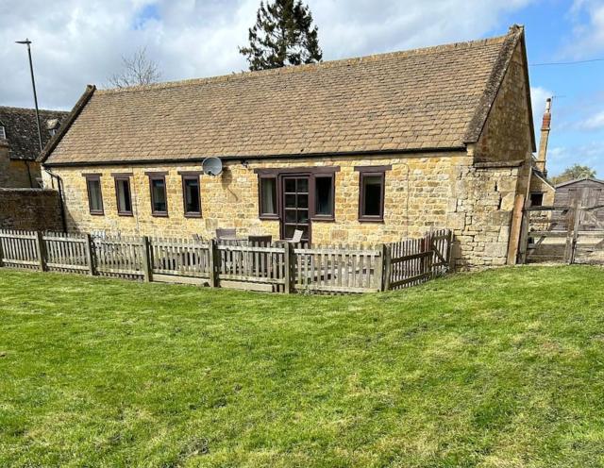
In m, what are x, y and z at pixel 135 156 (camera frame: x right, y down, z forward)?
(-6.93, -3.24, 15.72)

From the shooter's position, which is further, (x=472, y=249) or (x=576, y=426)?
(x=472, y=249)

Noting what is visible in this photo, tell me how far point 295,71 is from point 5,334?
14080 mm

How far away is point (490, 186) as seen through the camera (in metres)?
10.5

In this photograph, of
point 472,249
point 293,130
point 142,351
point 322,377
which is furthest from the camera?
point 293,130

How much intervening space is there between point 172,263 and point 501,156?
11.1 metres

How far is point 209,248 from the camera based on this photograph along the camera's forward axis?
9.43 meters

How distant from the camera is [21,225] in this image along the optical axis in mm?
16188

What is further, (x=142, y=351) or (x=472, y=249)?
(x=472, y=249)

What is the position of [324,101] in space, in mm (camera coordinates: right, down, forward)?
(838, -5012, 14289)

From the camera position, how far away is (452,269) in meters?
11.2

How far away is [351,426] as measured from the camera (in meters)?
3.62

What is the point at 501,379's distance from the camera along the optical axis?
165 inches

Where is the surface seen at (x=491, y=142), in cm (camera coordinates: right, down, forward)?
(594, -286, 1188)

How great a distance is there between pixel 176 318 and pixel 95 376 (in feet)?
7.53

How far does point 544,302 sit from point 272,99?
12424 mm

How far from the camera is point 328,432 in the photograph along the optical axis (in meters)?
3.55

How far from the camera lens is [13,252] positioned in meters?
12.1

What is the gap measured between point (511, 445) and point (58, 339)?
628 cm

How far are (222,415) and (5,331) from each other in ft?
15.9

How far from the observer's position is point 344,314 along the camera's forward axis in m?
7.01

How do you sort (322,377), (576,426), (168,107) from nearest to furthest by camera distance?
(576,426) < (322,377) < (168,107)

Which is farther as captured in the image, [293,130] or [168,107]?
[168,107]
